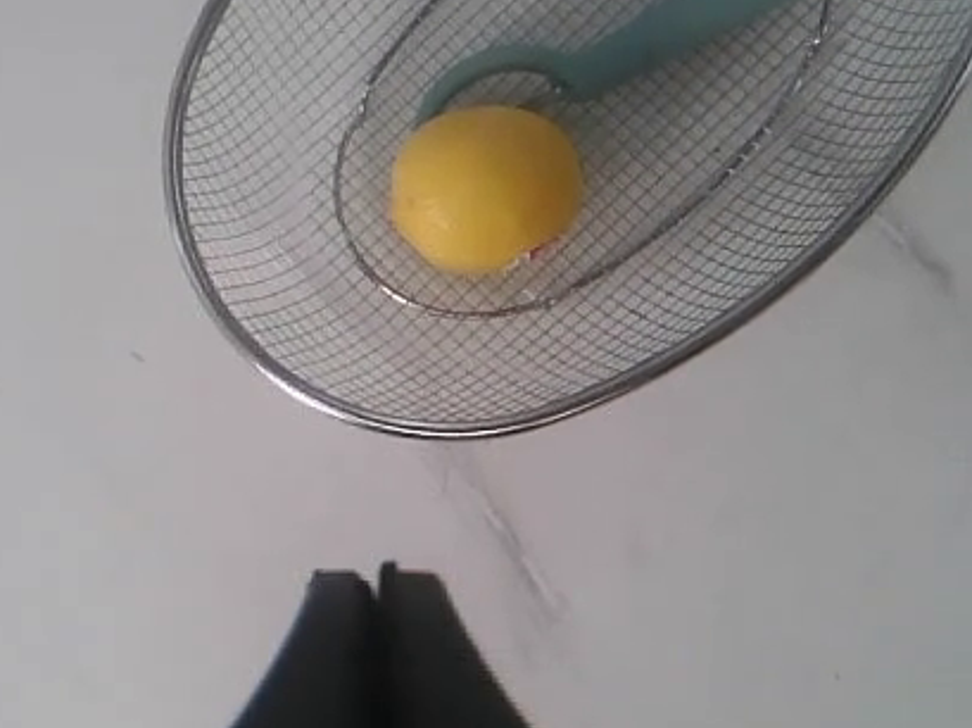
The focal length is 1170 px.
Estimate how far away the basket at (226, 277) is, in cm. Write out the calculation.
Physical size: about 24.6 cm
Edge pixels: (167, 133), (935, 133)
Apparent size = 935 - 167 = 768 px
Depth = focal length * physical size / apparent size = 1170 * 24.6 / 768 = 37.5 cm
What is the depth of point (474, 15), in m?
0.45
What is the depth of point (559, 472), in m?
0.43
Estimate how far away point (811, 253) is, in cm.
35.9
